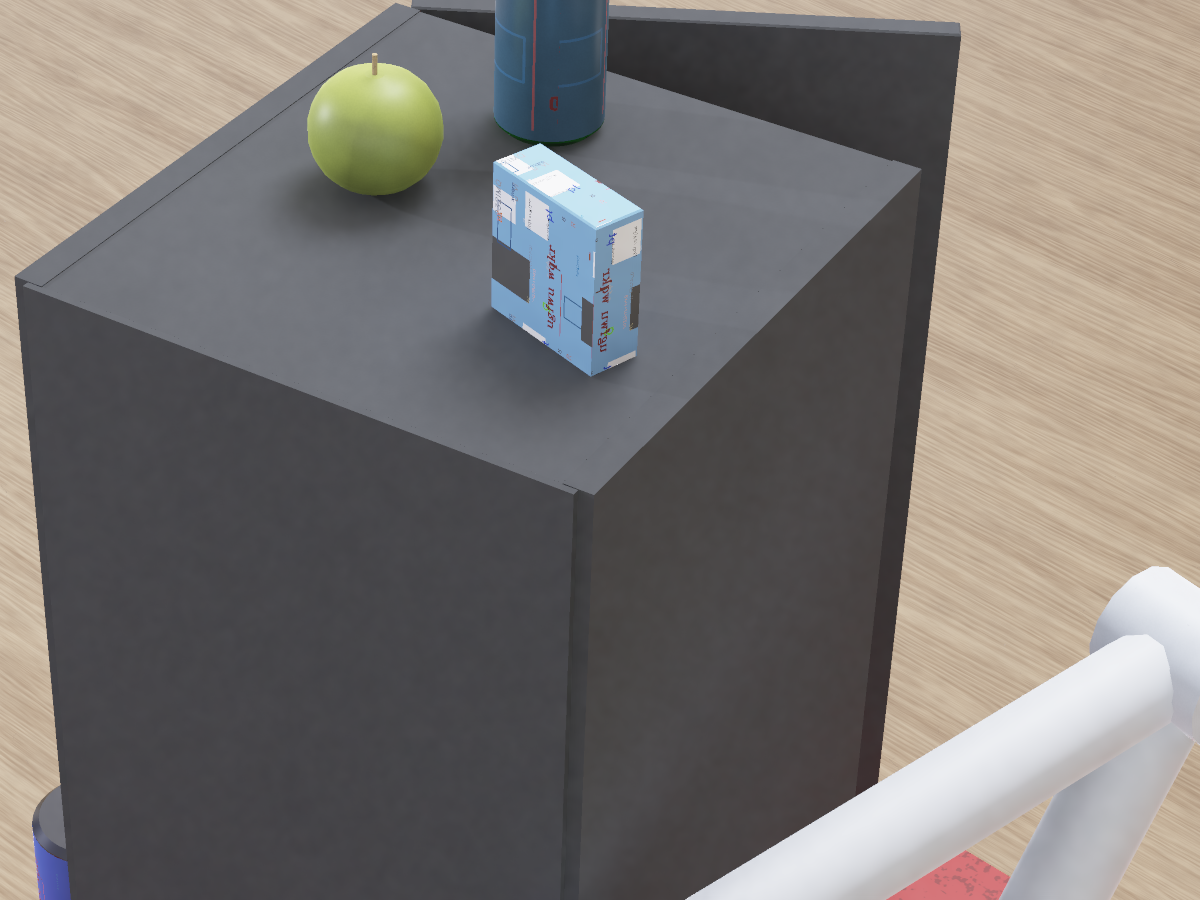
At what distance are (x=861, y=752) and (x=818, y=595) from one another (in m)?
0.344

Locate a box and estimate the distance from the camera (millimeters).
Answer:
(566, 258), 1334 millimeters

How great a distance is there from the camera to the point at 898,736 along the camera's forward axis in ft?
9.669

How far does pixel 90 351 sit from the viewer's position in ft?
4.577

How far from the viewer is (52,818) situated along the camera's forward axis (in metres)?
1.787

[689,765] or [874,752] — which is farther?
[874,752]

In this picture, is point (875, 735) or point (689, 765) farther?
point (875, 735)

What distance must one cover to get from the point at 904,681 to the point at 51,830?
1367mm

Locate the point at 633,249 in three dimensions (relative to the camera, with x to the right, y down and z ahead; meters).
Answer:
(0.014, -0.084, 1.331)

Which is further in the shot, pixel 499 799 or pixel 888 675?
pixel 888 675

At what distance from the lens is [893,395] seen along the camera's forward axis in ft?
5.155

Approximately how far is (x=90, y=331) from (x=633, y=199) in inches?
10.21

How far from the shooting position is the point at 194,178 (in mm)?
1473

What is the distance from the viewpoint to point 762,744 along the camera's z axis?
1569 millimetres

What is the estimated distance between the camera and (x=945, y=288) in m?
3.565

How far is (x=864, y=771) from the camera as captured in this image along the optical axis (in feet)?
6.239

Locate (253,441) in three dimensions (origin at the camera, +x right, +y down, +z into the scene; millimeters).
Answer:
(-149, -4, 1370)

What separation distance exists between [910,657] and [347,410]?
1770 millimetres
